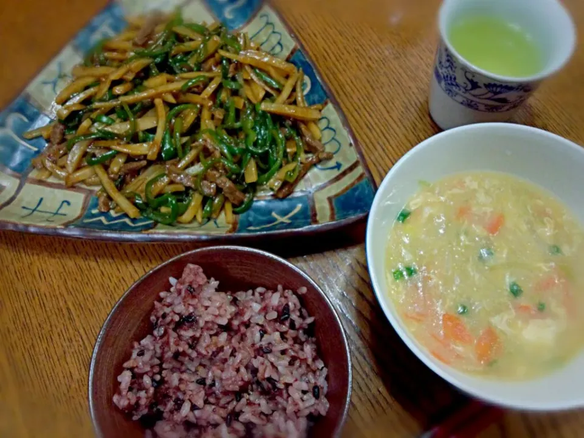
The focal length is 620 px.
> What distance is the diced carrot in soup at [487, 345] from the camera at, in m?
about 0.256 m
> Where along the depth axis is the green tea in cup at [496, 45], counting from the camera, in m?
about 0.321 m
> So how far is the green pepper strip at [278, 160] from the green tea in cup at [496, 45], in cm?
about 12.8 cm
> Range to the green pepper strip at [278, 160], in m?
about 0.330 m
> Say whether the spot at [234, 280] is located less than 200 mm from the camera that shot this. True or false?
false
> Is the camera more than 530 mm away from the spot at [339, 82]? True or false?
false
